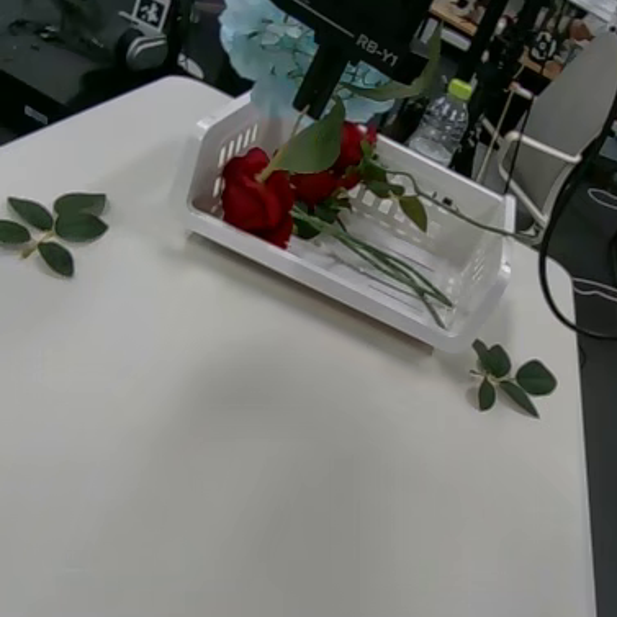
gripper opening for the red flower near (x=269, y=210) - 7.6 cm
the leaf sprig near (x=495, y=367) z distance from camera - 75.6 cm
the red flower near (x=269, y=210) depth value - 69.7 cm
